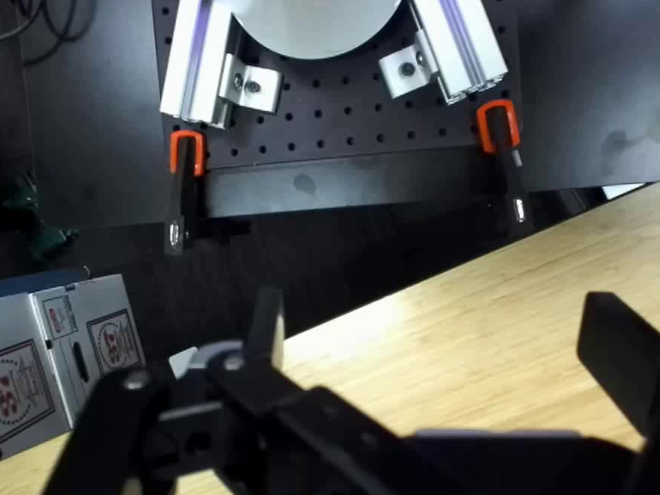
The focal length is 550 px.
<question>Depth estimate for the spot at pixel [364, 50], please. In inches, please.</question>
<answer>The camera is 18.7 inches from the spot at pixel [364, 50].</answer>
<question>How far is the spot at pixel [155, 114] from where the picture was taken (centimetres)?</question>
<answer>Estimated at 51.7 centimetres.</answer>
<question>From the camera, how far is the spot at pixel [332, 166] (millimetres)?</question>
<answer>I'd estimate 494 millimetres.</answer>
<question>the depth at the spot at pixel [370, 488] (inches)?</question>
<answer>Maybe 3.0 inches.</answer>
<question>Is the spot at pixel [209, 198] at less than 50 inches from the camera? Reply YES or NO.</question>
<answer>YES.</answer>
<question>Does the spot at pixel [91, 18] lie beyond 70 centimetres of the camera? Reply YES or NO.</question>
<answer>NO.</answer>
